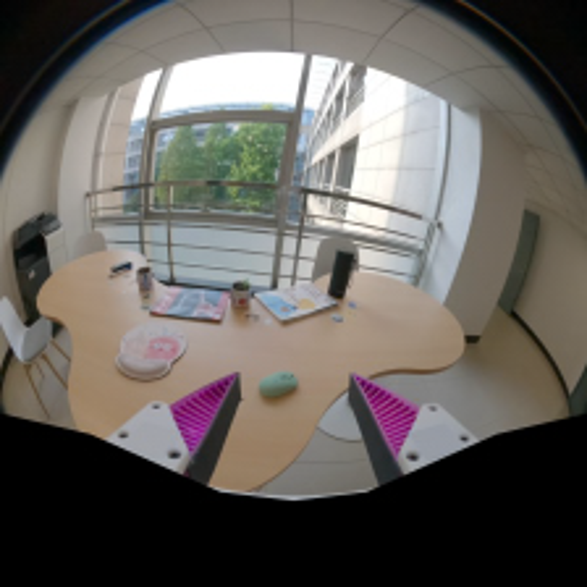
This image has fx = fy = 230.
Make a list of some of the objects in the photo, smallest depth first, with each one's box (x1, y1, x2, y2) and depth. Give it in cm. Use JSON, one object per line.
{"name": "green computer mouse", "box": [259, 372, 299, 398], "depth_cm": 51.3}
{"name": "pink mouse pad", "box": [115, 322, 186, 380], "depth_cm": 54.5}
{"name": "small potted plant", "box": [231, 280, 252, 309], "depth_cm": 78.5}
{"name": "magazine", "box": [149, 288, 231, 322], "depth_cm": 80.3}
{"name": "magazine", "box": [254, 283, 338, 322], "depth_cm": 92.3}
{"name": "black cylindrical speaker", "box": [328, 252, 354, 299], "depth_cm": 93.3}
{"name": "white chair", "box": [312, 236, 359, 280], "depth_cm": 168.7}

